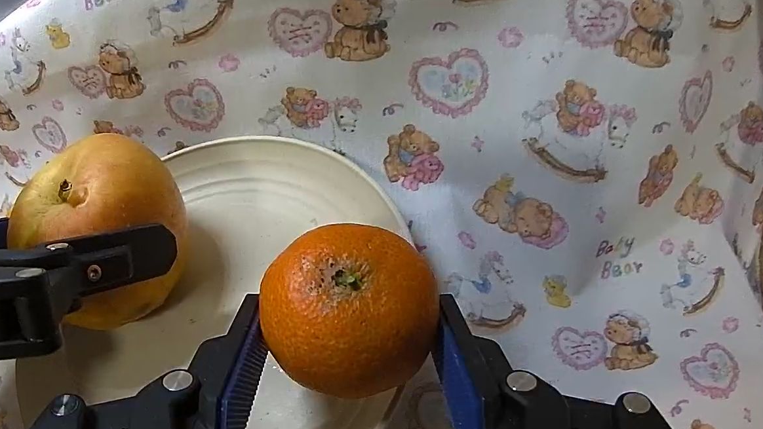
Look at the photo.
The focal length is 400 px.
Give me the width of the orange @ (x=347, y=300), please. Use metres. Format: JSON
Answer: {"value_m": 0.046}
Which lies at a shorter distance from the camera: the cream plate or the orange @ (x=347, y=300)? Format: JSON
Answer: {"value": "orange"}
